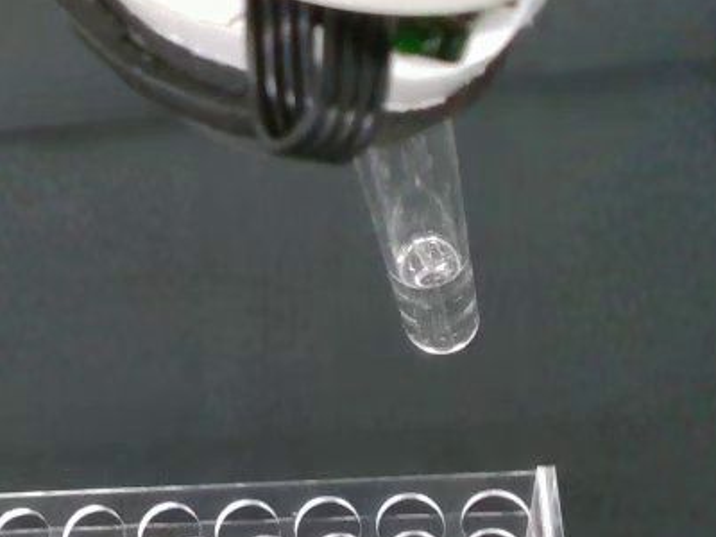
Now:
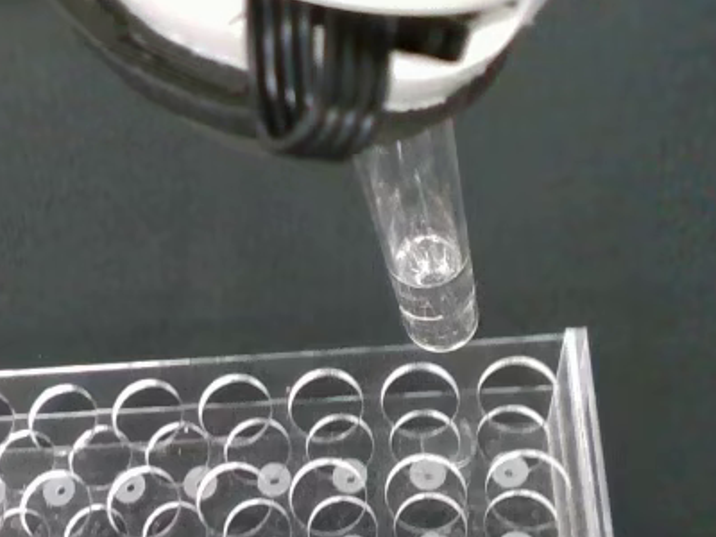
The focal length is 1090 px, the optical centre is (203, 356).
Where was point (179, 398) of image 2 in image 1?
[197, 517]
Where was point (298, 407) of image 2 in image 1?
[302, 526]
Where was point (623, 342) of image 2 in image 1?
[592, 471]
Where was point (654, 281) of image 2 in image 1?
[618, 417]
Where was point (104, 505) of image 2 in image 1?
out of view
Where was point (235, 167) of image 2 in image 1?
[245, 301]
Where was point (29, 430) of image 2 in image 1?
out of view
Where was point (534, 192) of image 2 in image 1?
[512, 333]
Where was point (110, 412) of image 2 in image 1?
[135, 529]
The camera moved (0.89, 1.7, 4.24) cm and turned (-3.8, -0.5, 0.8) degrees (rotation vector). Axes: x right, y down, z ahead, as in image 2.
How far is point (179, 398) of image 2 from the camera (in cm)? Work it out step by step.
In image 1: (197, 517)
Lens distortion: small
Corrected for the turn = (197, 517) rotated by (3.8, 0.5, -0.8) degrees = (208, 444)
Parallax in y = 444 - 398 = 46 px
Pixels from centre = 444 - 356 = 88 px
Depth = (focal length × move down - pixels from centre × move ahead) / parallax = (1090 × 1.7 - 88 × 4.24) / 46 = (1853 - 373.12) / 46 = 1479.88 / 46 = 32.2 cm
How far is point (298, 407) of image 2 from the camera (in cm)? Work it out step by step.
In image 1: (302, 526)
Lens distortion: small
Corrected for the turn = (302, 526) rotated by (3.8, 0.5, -0.8) degrees = (313, 451)
Parallax in y = 451 - 407 = 44 px
Pixels from centre = 451 - 356 = 95 px
Depth = (focal length × move down - pixels from centre × move ahead) / parallax = (1090 × 1.7 - 95 × 4.24) / 44 = (1853 - 402.8) / 44 = 1450.2 / 44 = 33.0 cm
